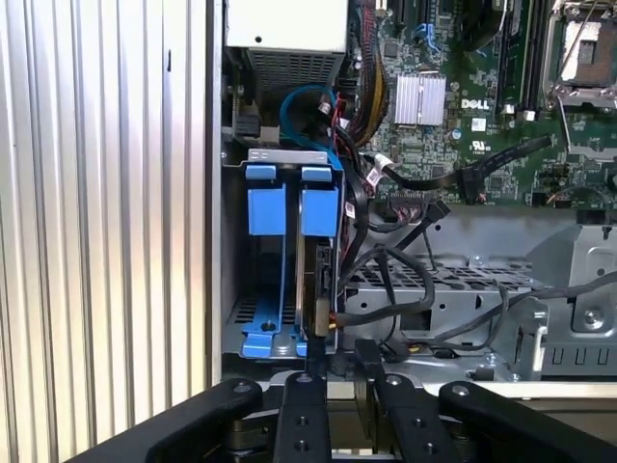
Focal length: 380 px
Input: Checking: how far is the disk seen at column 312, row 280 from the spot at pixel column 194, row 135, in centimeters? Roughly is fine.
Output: 21
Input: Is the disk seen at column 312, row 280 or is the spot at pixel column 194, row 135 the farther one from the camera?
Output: spot at pixel column 194, row 135
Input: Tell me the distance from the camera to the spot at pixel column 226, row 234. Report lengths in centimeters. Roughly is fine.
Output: 25
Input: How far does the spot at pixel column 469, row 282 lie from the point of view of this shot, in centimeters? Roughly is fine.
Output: 32
